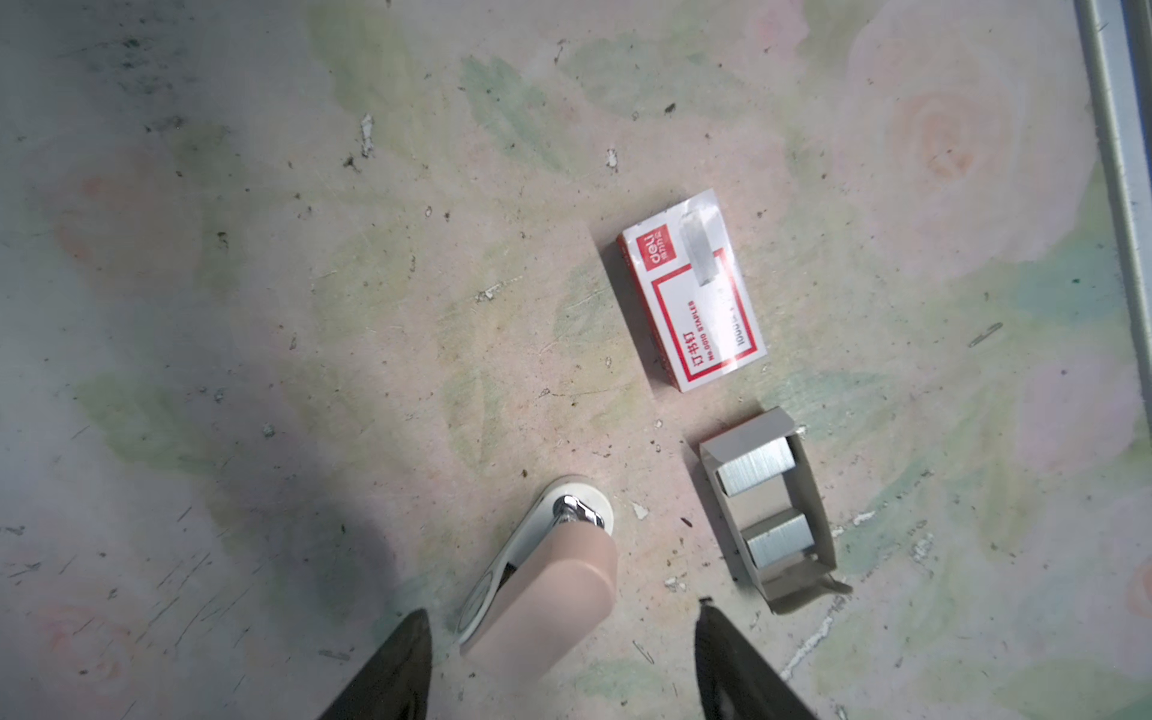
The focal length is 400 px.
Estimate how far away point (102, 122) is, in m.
0.13
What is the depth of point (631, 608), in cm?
15.7
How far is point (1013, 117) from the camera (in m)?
0.13
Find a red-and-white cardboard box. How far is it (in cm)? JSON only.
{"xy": [678, 248], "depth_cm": 12.4}
